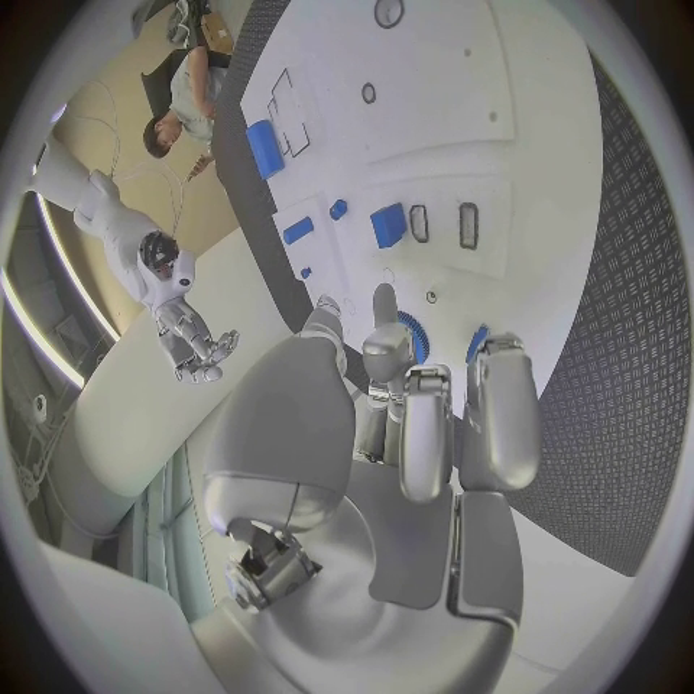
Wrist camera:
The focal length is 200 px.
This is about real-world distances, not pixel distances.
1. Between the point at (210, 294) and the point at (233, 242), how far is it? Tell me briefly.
Looks like 36.6 cm.
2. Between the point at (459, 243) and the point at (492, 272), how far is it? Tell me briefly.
Looks like 2.6 cm.
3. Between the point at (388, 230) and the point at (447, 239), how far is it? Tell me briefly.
Looks like 4.1 cm.
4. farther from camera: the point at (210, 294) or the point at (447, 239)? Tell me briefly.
The point at (210, 294) is the farther one.
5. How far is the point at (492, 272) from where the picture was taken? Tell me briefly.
About 10.1 cm from the camera.
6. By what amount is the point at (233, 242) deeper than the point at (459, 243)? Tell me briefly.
Estimated 116.2 cm.
